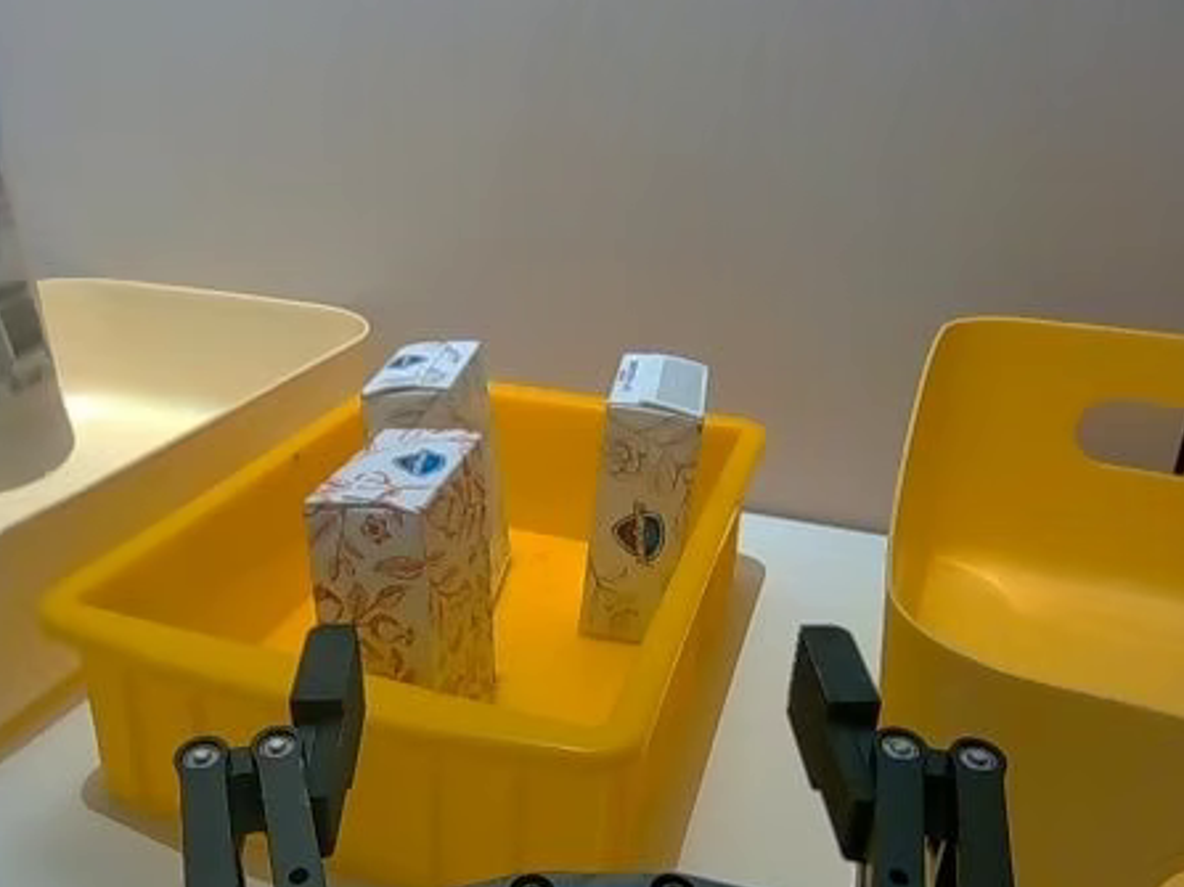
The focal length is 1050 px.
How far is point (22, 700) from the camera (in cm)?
34.9
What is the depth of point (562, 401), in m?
0.47
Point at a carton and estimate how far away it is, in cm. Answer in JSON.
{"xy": [655, 409], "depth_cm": 37.0}
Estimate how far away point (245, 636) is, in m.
0.39
